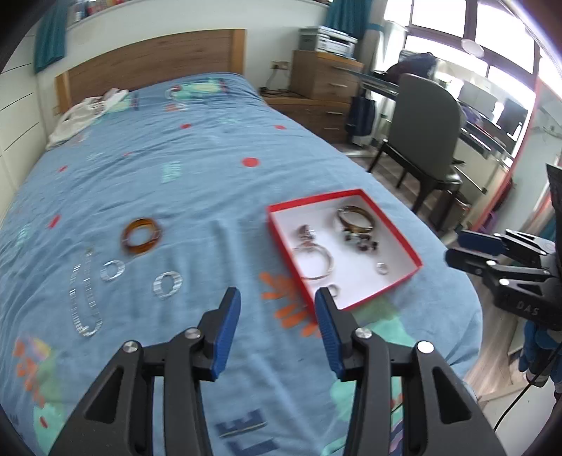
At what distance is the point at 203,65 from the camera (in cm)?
118.1

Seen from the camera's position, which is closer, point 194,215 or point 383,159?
point 194,215

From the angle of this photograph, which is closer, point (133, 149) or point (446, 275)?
point (446, 275)

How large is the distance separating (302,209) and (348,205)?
0.10m

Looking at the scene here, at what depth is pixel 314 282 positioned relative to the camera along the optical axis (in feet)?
1.03

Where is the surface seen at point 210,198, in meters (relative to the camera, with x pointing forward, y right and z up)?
(0.409, -0.135, 0.075)

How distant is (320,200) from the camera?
39.6 centimetres

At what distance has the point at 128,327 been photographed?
227 millimetres

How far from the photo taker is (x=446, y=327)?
25.5cm

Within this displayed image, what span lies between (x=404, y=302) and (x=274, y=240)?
24.0 centimetres

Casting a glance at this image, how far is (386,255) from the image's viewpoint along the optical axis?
356 millimetres

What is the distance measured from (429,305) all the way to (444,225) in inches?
49.29

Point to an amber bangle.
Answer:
(141, 236)

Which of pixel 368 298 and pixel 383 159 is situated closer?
pixel 368 298

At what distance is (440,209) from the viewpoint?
45.08 inches

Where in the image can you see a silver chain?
(87, 334)

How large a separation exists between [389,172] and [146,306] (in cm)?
190.0

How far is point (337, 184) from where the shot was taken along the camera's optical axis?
1.574 ft

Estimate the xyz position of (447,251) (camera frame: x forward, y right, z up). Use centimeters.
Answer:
(14.7, 14.8, -1.3)
